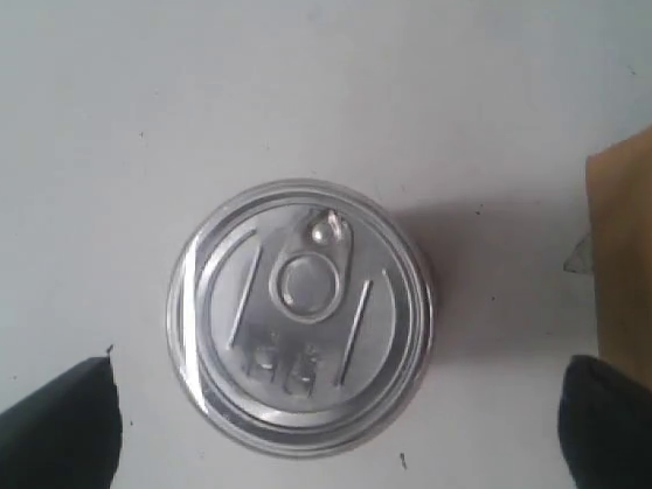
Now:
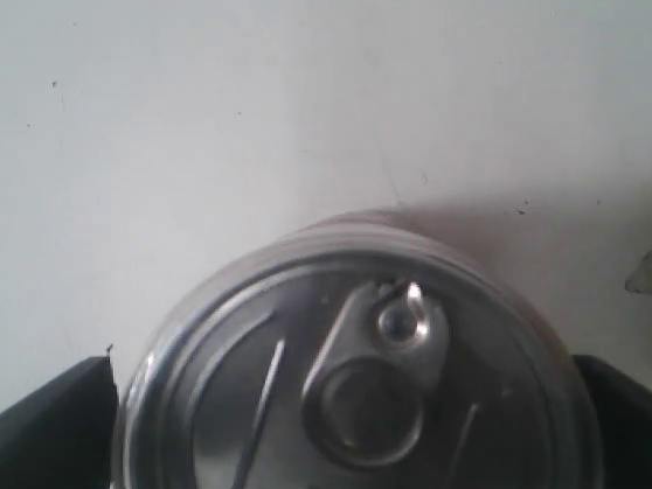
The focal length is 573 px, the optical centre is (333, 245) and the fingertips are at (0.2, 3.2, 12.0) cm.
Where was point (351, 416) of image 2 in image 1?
[299, 288]
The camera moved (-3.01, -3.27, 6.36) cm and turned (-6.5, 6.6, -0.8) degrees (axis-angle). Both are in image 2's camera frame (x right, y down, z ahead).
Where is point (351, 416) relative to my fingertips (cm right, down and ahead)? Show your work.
Match in image 1: (299, 288)
Lens distortion: small
With the camera's turn undone = (299, 288) rotated by (6.5, -6.6, 0.8) degrees = (232, 222)
Shift in y = 222 - 416 = -194 px
Pixels from centre = 222 - 245 = -23 px
Depth = (focal length · move down - pixels from centre · move ahead) / shift = (573 · (-3.27) - (-23) · 6.36) / (-194) = (-1873.71 - (-146.28)) / (-194) = -1727.43 / (-194) = 8.9 cm
Right of the camera = (x - centre x) · depth / focal length = (351 - 333) · 8.9 / 573 = 0.3 cm
Down from the camera = (y - centre y) · depth / focal length = (416 - 245) · 8.9 / 573 = 2.7 cm
From the fingertips = (right, down, depth) - fingertips = (0.3, 2.7, 8.9) - (0.2, 3.2, 12.0) = (0.1, -0.5, -3.1) cm
Would closing now pinch that exact spot? maybe
